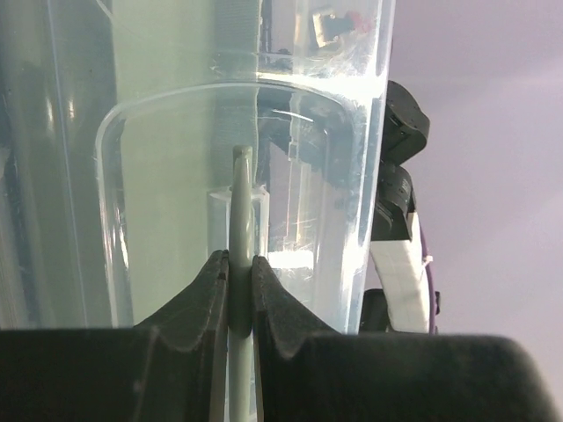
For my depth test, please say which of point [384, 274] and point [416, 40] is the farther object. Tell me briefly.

It's point [416, 40].

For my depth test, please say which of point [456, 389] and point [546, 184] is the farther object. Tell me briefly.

It's point [546, 184].

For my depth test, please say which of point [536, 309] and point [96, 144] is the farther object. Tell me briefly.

It's point [536, 309].

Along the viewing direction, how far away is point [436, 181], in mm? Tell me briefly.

Roughly 861 mm from the viewpoint.

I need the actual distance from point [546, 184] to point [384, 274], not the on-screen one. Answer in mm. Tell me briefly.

Roughly 515 mm in a straight line.

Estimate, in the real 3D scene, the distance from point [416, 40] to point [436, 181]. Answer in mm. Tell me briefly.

~295 mm

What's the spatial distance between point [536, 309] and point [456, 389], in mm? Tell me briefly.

1032 mm or so.

